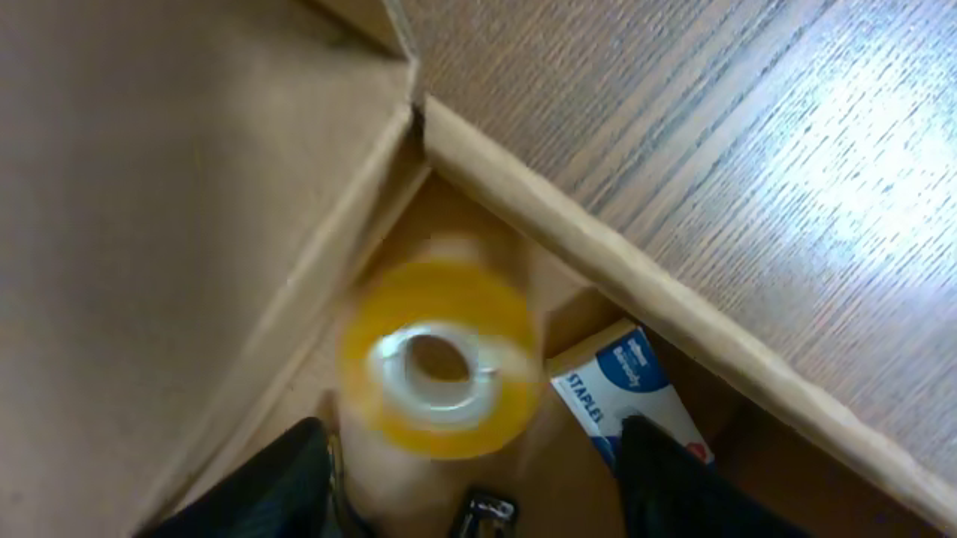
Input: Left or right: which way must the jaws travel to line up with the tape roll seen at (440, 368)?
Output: Left
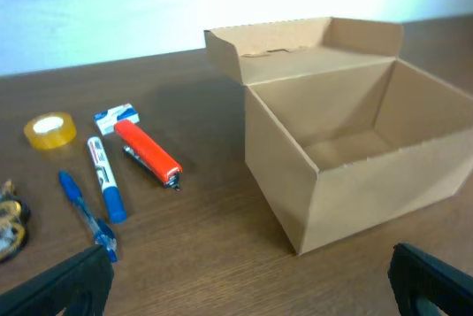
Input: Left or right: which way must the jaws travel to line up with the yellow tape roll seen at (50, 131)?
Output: Left
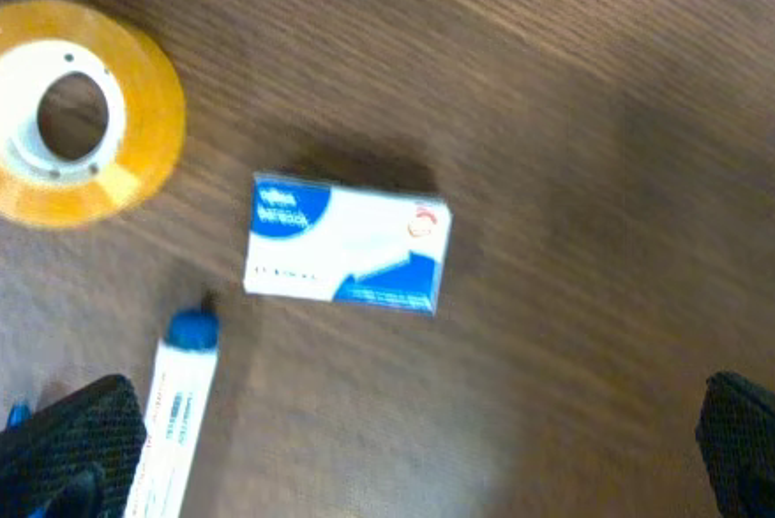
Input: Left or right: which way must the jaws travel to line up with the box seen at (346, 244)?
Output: Left
